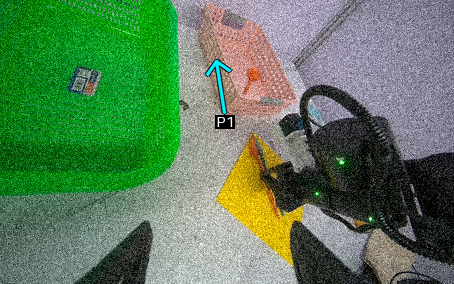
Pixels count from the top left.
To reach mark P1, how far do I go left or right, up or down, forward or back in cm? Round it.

left: 1, then up: 7, then forward: 37

